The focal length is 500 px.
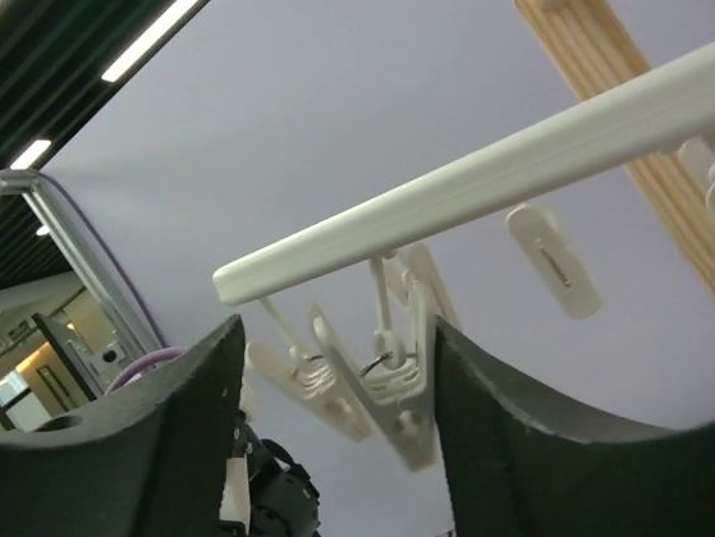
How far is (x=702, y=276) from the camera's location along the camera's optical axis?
0.369 meters

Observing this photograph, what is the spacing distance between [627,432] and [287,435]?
859 millimetres

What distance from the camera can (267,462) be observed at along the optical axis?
0.344 metres

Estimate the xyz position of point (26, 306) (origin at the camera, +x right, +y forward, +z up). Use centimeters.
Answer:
(-250.3, 367.9, -28.5)

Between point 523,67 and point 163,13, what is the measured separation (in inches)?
76.70

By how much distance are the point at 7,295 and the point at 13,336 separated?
391 mm

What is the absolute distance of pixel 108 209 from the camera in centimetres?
83.8

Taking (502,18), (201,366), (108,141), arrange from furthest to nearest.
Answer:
(108,141), (502,18), (201,366)

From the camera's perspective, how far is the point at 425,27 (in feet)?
2.210

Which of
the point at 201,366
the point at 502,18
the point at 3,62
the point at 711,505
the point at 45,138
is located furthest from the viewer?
the point at 45,138

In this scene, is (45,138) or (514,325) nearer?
(514,325)

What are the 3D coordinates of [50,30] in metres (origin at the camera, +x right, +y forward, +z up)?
(-1.145, 1.787, 0.890)

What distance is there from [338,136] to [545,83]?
292 mm

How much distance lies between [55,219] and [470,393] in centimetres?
91.7

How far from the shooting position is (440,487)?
0.841m

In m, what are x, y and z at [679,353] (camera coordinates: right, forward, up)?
(0.452, 0.714, -0.119)

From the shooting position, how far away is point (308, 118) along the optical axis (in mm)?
734

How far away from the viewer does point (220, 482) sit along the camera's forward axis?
0.112 m

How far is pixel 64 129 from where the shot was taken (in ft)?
7.710

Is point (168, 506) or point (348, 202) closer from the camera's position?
point (168, 506)

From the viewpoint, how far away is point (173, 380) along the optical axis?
0.308 ft

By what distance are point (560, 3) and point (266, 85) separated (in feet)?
1.611

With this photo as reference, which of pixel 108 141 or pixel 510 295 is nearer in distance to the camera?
pixel 510 295
